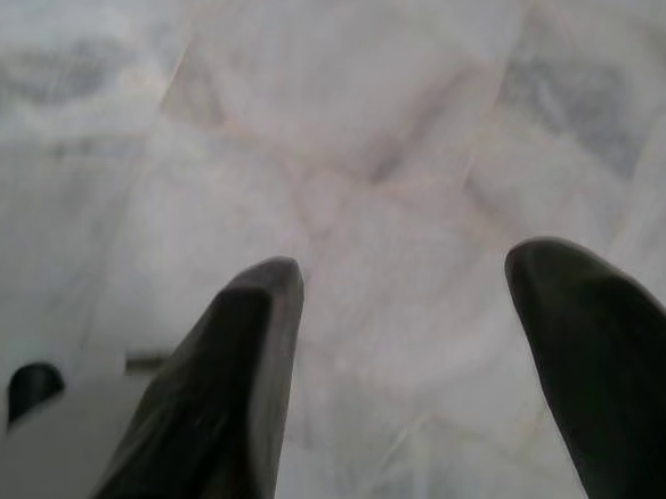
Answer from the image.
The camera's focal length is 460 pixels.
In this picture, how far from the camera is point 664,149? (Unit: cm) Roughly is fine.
Looks like 82 centimeters.

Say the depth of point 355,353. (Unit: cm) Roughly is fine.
It's about 68 centimeters away.

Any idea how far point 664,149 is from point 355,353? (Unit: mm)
~667 millimeters

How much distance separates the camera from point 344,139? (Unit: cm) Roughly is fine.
It's 69 centimeters away.

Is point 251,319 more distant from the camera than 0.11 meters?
No.

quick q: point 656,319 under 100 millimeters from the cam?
Yes.

